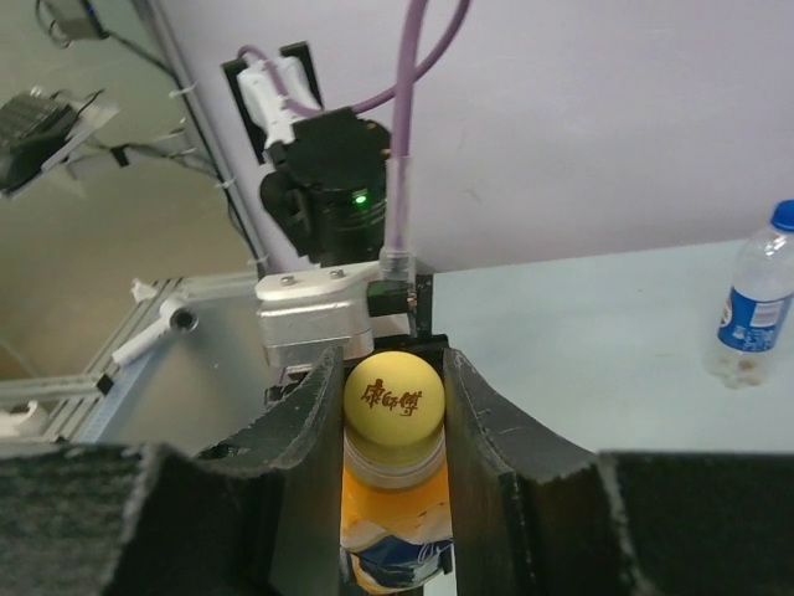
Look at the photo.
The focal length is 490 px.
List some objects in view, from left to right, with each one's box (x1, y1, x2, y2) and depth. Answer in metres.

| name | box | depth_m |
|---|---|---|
| black keyboard | [0, 94, 78, 191] | 0.640 |
| clear plastic water bottle | [708, 200, 794, 389] | 0.499 |

